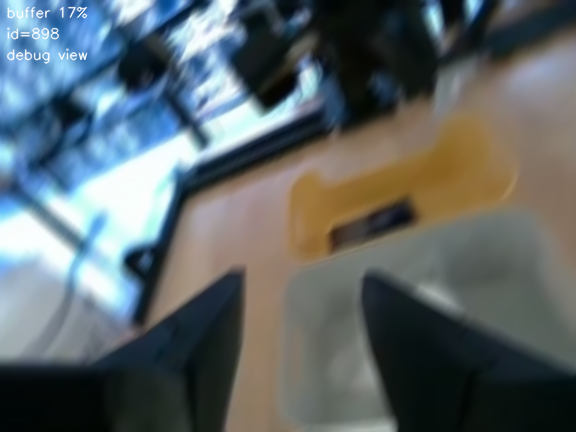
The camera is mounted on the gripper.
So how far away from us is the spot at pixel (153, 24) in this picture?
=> 312.3 centimetres
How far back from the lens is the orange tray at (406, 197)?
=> 45.8 centimetres
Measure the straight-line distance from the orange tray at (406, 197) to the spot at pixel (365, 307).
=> 37.6 centimetres
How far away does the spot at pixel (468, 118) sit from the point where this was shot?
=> 38.4 centimetres
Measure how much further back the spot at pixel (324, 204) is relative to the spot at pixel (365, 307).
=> 36.8 centimetres
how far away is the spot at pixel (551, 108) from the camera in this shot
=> 46.0 centimetres
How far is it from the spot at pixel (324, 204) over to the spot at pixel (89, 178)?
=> 386.9 centimetres
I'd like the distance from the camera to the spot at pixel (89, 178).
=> 374.9 centimetres
